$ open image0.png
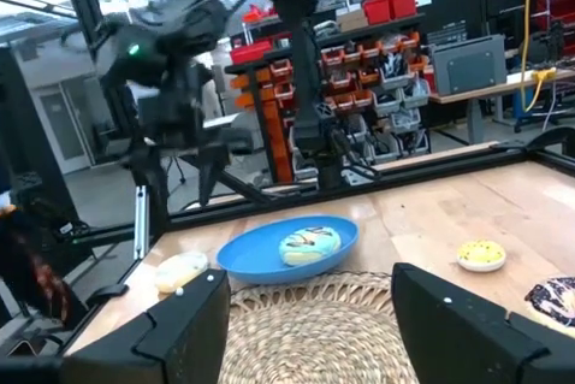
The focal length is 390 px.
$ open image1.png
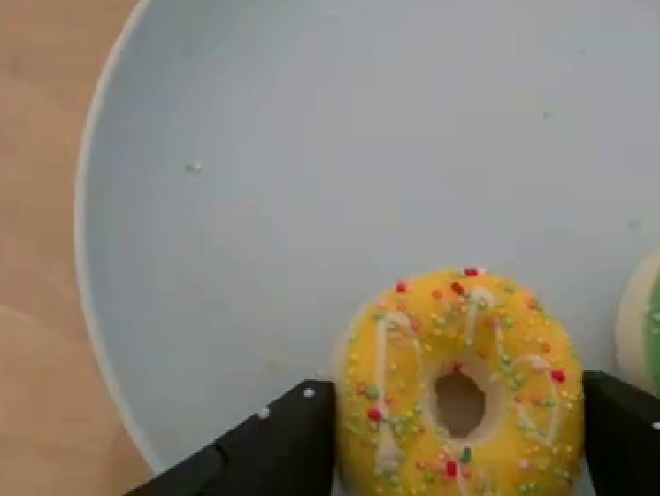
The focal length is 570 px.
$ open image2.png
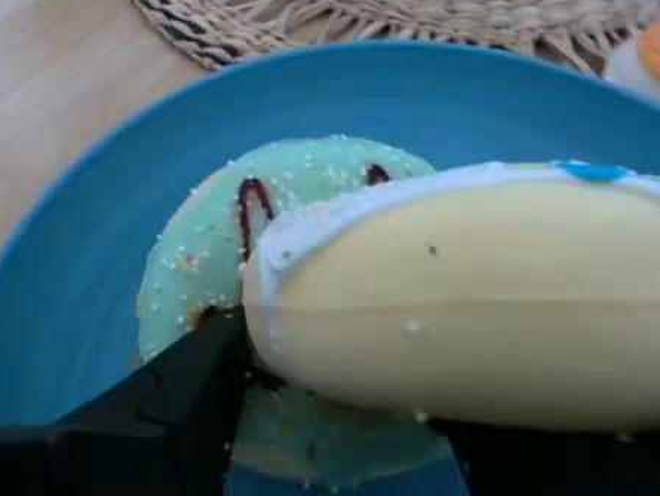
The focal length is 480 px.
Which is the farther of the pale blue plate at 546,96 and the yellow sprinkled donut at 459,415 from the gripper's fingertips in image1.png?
pale blue plate

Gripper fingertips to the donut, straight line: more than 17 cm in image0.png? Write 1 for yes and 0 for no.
1

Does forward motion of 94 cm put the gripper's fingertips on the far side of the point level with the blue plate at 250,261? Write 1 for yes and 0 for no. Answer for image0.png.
1

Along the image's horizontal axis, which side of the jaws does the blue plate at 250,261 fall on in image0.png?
left

